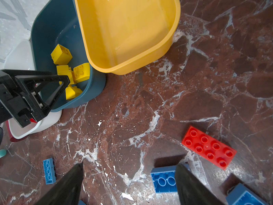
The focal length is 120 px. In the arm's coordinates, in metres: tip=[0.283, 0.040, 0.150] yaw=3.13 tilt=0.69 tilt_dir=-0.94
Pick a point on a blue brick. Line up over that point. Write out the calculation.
Blue brick: at (162, 179)
Where the gripper would land: (158, 136)
Offset right in the image ≈ 0.009 m
Offset up in the image ≈ -0.065 m
Image right, in the arm's axes = (cos(yaw), sin(yaw)) = (cos(3.13), sin(3.13)) = (-1.000, 0.012)
Image up, in the arm's axes = (-sin(yaw), cos(yaw)) = (-0.012, -1.000)
Move = offset right × image right + offset up × image up = 0.009 × (-1.000, 0.012) + (-0.065) × (-0.012, -1.000) = (-0.008, 0.065) m
Target = tip + move = (0.283, 0.040) + (-0.008, 0.065) = (0.275, 0.105) m
Distance to move = √((-0.008)² + 0.065²) = 0.065 m
Lined up to begin with (within 0.02 m)? 0.065 ≥ 0.02, so no
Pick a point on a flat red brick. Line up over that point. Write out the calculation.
Flat red brick: at (208, 147)
Where the gripper would land: (158, 136)
Offset right in the image ≈ 0.077 m
Offset up in the image ≈ -0.006 m
Image right, in the arm's axes = (cos(yaw), sin(yaw)) = (cos(3.13), sin(3.13)) = (-1.000, 0.012)
Image up, in the arm's axes = (-sin(yaw), cos(yaw)) = (-0.012, -1.000)
Move = offset right × image right + offset up × image up = 0.077 × (-1.000, 0.012) + (-0.006) × (-0.012, -1.000) = (-0.077, 0.007) m
Target = tip + move = (0.283, 0.040) + (-0.077, 0.007) = (0.206, 0.047) m
Distance to move = √((-0.077)² + 0.007²) = 0.077 m
Lined up to begin with (within 0.02 m)? 0.077 ≥ 0.02, so no
